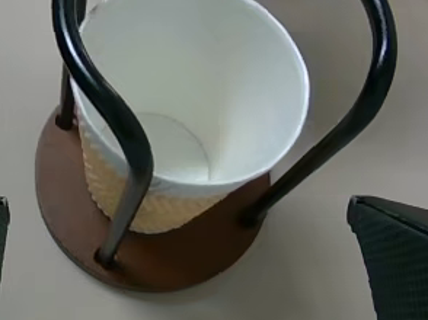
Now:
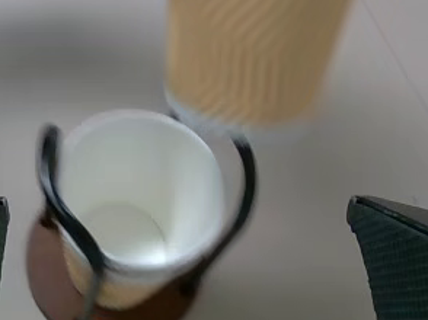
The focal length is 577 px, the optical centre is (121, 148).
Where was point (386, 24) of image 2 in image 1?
out of view
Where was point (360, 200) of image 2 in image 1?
on the gripper
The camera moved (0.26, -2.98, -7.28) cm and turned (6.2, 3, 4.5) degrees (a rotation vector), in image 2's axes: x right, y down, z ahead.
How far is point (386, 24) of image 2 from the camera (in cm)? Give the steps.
Match in image 1: out of view, so can't triangulate
Depth ≈ 46.6 cm
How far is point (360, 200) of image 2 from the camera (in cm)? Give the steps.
Match in image 1: it moves with the camera, so can't triangulate
Depth ≈ 10.4 cm
